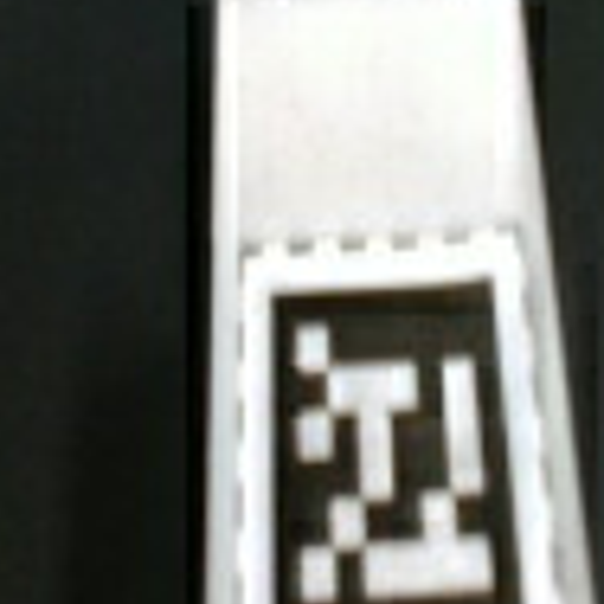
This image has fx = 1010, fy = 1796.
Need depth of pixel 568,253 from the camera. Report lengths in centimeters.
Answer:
Around 13.0cm.
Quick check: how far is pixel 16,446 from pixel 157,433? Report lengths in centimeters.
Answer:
It's about 1.6cm.
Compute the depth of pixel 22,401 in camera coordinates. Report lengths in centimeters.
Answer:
About 12.1cm.
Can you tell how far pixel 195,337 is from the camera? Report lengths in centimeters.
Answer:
About 12.4cm.
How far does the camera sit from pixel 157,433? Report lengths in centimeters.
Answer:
The depth is 11.9cm.
